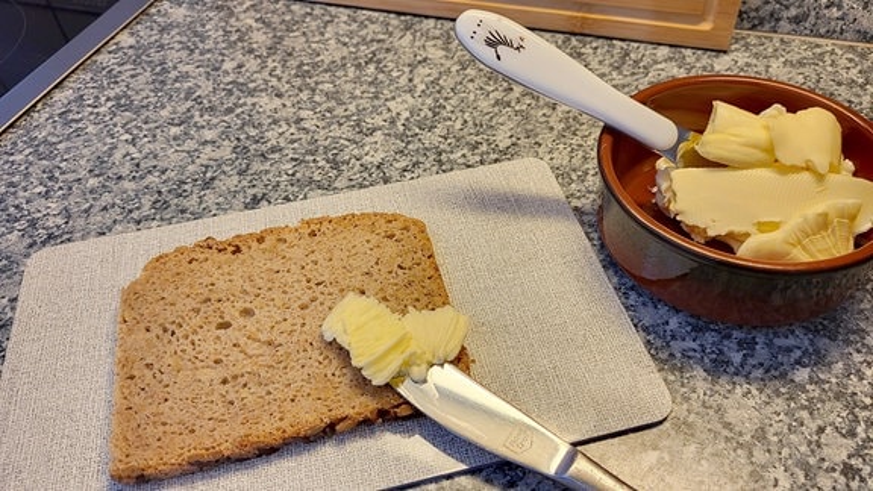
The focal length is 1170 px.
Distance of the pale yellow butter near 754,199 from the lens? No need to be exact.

Approx. 43cm.

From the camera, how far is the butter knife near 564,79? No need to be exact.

Approx. 46cm.

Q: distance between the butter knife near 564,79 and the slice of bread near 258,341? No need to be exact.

Approx. 16cm.

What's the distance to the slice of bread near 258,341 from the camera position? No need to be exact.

Approx. 44cm.

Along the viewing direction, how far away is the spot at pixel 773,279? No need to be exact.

Approx. 42cm.

